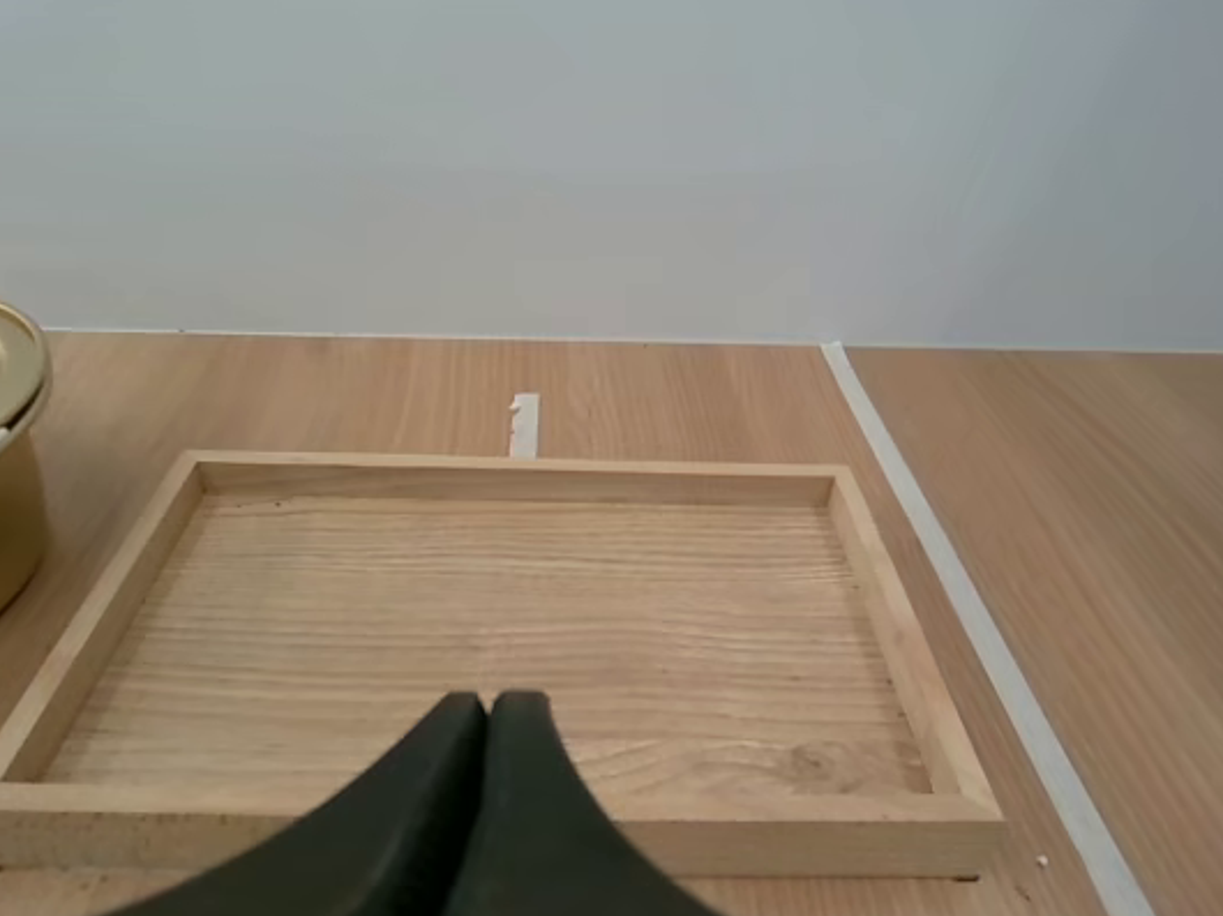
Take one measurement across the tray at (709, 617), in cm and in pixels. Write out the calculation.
Actual span ~ 26.0 cm
Edge pixels: (49, 657), (938, 672)
Span in pixels = sqrt((938 - 49)**2 + (672 - 657)**2) = 889 px
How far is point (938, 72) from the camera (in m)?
0.411
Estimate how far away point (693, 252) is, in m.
0.459
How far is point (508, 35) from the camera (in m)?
0.396
